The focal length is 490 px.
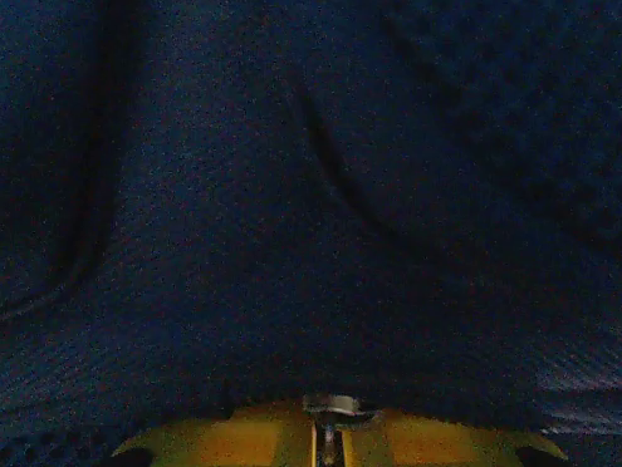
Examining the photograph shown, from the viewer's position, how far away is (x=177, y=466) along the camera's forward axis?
0.203ft

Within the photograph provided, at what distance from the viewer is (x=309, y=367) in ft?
0.23

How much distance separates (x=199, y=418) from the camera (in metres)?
0.07

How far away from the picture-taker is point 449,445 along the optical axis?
2.66 inches

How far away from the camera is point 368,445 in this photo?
0.214 ft

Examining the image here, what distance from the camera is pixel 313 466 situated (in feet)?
0.22

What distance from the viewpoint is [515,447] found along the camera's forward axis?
0.06 meters

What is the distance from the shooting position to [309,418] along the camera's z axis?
0.07 meters
